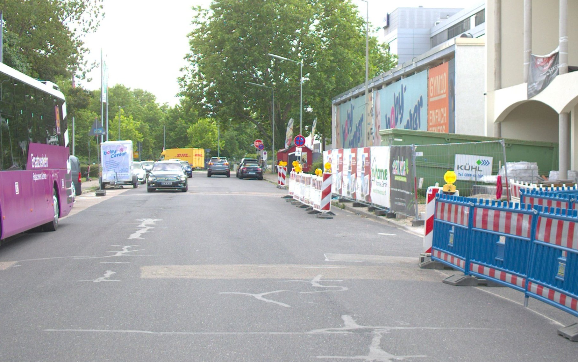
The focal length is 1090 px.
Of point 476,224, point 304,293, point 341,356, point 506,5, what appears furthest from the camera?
point 506,5

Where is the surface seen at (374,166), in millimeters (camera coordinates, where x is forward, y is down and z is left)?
(34966, -481, -2738)

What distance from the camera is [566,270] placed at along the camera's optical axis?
1096 centimetres

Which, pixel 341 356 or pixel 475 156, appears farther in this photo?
pixel 475 156

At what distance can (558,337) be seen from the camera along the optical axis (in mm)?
9637

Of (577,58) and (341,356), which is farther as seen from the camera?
(577,58)

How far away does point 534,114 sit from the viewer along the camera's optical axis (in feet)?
153

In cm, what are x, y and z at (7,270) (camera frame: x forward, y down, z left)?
(1463, 118, 378)

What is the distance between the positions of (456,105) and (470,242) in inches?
1646

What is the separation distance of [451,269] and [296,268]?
2.40m

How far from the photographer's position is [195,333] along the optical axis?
30.8ft

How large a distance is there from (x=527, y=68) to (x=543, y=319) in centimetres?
3722

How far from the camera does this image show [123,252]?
16904mm

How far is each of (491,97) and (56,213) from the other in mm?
33810

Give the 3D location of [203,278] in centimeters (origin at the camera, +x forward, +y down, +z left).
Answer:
(1361, 120, 107)

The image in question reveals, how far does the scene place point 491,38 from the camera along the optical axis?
2057 inches

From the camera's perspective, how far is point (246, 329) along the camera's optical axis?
970cm

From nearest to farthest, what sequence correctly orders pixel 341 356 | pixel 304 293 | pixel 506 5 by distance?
pixel 341 356, pixel 304 293, pixel 506 5

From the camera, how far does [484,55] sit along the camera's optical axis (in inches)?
2059

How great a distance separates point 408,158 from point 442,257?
1275cm

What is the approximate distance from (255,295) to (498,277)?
10.5 ft

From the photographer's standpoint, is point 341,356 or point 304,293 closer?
point 341,356

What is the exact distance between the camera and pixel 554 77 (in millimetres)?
39672
